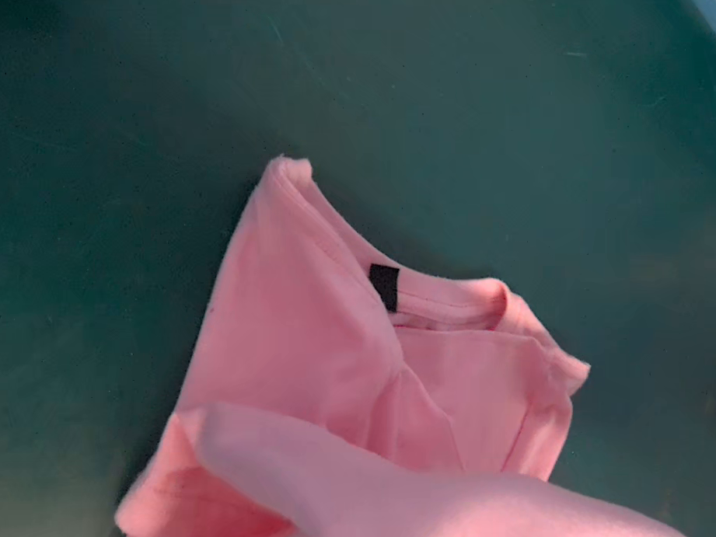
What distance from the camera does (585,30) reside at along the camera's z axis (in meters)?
0.352

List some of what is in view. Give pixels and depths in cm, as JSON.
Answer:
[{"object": "dark neck label", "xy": [383, 286], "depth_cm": 25.9}]

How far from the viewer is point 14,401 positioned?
191 millimetres

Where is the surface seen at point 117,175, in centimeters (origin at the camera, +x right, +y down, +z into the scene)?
(-9.4, -3.4, 21.0)

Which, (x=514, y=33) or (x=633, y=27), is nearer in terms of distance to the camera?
(x=514, y=33)

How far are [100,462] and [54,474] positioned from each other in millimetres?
16

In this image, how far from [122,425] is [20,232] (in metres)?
0.077

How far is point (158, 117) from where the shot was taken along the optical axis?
0.715 feet

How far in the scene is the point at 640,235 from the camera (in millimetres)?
381

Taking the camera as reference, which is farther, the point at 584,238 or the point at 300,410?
the point at 584,238

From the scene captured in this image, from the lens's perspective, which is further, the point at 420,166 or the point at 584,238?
the point at 584,238

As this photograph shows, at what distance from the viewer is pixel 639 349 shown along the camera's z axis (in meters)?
0.377

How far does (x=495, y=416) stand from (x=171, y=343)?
0.594 ft

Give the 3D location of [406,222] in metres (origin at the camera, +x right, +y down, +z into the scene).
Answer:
(0.026, -0.022, 0.277)

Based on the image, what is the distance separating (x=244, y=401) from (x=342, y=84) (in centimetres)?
14.8

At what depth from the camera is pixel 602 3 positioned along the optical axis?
362 millimetres

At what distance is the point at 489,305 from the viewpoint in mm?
297

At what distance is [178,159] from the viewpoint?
0.726 feet
